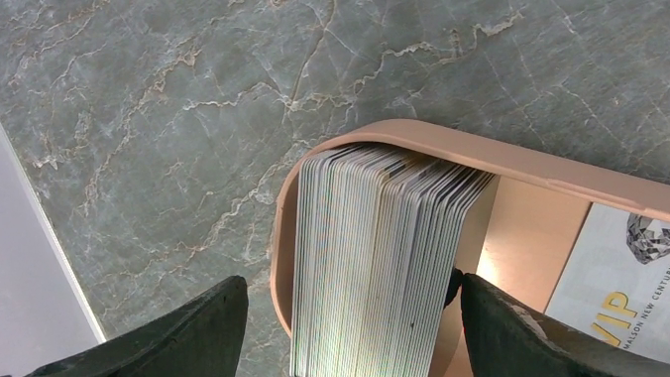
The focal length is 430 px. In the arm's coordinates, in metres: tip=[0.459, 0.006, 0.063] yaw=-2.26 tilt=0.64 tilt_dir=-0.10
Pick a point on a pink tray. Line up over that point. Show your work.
Pink tray: pixel (525, 172)
Where the gripper would land: (352, 283)
Error right in the picture ≈ 0.051 m
Error up in the picture ≈ 0.042 m
Picture right, in the arm's axes = (cos(yaw), sin(yaw)) = (cos(-2.26), sin(-2.26)) = (-0.636, -0.772)
Picture up, in the arm's axes = (-sin(yaw), cos(yaw)) = (0.772, -0.636)
Move = error right · picture right + error up · picture up = 0.051 · (-0.636, -0.772) + 0.042 · (0.772, -0.636) = (0.000, -0.066) m
Target = tip + move = (0.459, 0.006) + (0.000, -0.066) = (0.459, -0.060) m
Distance to move = √(0.000² + (-0.066)²) = 0.066 m
Lined up before moving (within 0.02 m)? 0.066 ≥ 0.02, so no
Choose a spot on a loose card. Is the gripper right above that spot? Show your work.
Loose card: pixel (643, 282)
Where the gripper would land: (352, 283)
Error right in the picture ≈ 0.096 m
Error up in the picture ≈ -0.004 m
Picture right, in the arm's axes = (cos(yaw), sin(yaw)) = (cos(-2.26), sin(-2.26)) = (-0.636, -0.772)
Picture up, in the arm's axes = (-sin(yaw), cos(yaw)) = (0.772, -0.636)
Move = error right · picture right + error up · picture up = 0.096 · (-0.636, -0.772) + (-0.004) · (0.772, -0.636) = (-0.064, -0.072) m
Target = tip + move = (0.459, 0.006) + (-0.064, -0.072) = (0.395, -0.066) m
Distance to move = √((-0.064)² + (-0.072)²) = 0.096 m
Lined up (within 0.02 m)? 0.096 ≥ 0.02, so no
